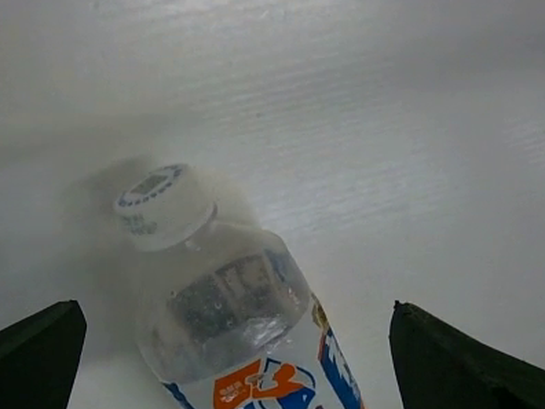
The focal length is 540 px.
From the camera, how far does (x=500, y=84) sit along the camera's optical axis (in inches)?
10.00

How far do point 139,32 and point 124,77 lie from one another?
0.66 inches

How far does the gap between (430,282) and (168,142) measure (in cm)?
15.5

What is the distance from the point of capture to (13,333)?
0.112 metres

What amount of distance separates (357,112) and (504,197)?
9.9 centimetres

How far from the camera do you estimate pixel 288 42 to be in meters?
0.215

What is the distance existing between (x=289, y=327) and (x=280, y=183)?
0.071m

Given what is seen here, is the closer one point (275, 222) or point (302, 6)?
point (302, 6)

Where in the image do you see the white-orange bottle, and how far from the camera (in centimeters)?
(258,397), 18.9 centimeters

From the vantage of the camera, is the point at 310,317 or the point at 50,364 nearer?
the point at 50,364

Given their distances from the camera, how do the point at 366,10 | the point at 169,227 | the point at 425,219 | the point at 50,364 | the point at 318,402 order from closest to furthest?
the point at 50,364 < the point at 169,227 < the point at 318,402 < the point at 366,10 < the point at 425,219

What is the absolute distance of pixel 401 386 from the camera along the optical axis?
13.8 centimetres

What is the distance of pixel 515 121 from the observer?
0.865 feet

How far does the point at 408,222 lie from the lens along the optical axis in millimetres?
262

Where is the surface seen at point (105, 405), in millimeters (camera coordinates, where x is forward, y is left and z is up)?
(240, 77, -93)

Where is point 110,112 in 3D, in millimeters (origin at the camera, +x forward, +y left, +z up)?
(201, 60, 34)

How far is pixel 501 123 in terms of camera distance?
0.858ft

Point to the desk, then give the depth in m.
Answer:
(472,121), 0.255 m

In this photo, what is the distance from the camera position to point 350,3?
0.218 m
